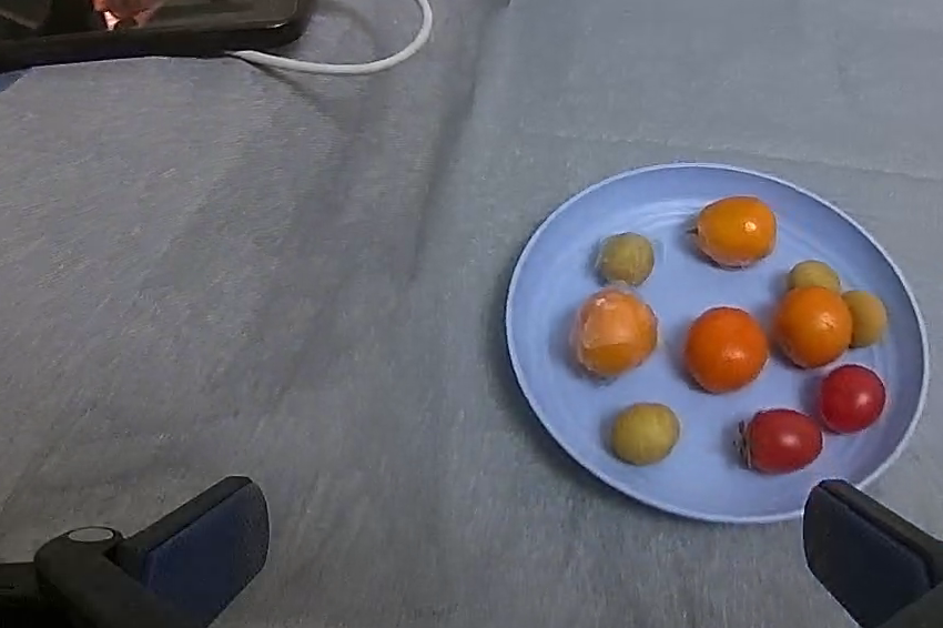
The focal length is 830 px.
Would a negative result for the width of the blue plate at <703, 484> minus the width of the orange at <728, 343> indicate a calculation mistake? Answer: yes
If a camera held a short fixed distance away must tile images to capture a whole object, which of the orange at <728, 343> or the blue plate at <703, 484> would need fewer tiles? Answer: the orange
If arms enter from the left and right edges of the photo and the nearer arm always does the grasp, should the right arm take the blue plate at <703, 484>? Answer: yes
